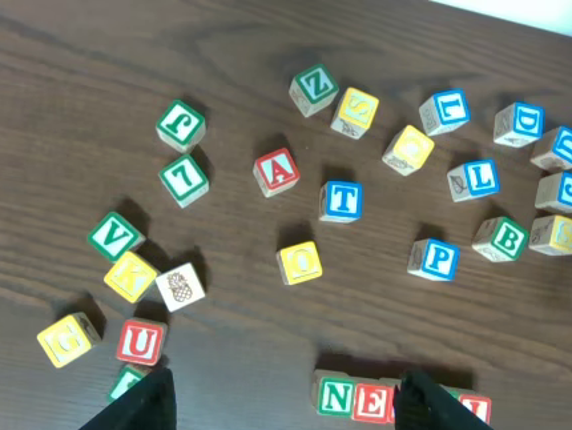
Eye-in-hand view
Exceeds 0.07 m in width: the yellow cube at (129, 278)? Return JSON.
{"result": false}
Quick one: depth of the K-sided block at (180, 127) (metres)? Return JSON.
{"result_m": 0.353}
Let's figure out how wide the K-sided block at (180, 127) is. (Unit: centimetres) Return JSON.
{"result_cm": 3.6}
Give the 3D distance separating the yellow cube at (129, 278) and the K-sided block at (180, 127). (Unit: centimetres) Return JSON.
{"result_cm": 12.8}
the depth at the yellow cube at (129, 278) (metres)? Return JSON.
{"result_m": 0.336}
